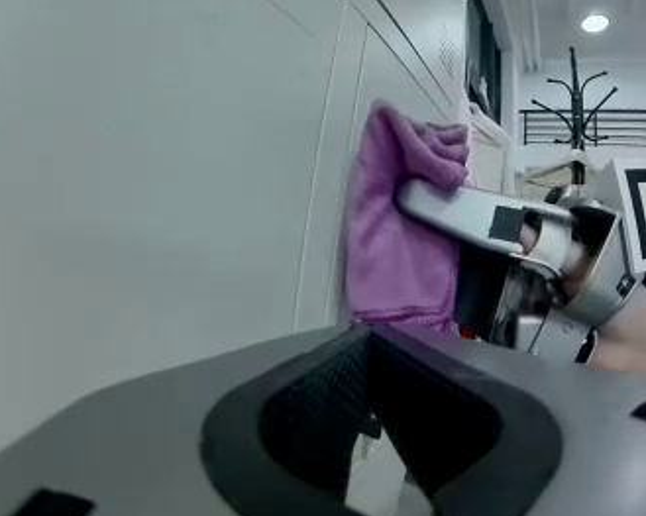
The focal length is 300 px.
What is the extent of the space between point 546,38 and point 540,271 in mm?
6346

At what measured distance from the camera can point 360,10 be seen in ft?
0.551

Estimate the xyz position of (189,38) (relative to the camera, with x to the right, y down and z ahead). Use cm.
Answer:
(-5.8, -8.5, 9.6)

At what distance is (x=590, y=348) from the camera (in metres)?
0.140

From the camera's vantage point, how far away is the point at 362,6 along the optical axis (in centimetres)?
16.8

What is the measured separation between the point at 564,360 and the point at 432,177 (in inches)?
5.23

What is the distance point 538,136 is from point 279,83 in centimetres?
633.0

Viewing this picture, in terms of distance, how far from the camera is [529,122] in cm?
446.8

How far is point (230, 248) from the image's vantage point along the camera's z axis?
0.464 feet

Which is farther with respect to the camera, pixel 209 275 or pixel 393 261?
pixel 393 261

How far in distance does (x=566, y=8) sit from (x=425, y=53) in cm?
570.0

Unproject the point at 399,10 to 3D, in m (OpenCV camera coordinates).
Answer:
(0.067, -0.231, 0.208)

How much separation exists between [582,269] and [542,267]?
2.2cm

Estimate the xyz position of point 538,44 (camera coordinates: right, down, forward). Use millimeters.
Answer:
(3872, -3702, 3509)

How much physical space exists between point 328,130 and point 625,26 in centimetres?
641.8

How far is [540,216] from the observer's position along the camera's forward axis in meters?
0.139

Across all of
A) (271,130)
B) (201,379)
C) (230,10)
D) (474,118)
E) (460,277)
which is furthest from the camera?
(474,118)

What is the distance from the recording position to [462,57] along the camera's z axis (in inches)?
15.32

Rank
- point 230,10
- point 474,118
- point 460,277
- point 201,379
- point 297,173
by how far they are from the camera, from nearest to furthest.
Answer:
point 201,379 → point 230,10 → point 297,173 → point 460,277 → point 474,118

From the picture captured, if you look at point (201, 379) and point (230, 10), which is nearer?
point (201, 379)

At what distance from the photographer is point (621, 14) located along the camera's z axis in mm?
2167

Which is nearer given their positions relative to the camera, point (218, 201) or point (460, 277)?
point (218, 201)

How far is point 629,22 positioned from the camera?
2206 mm
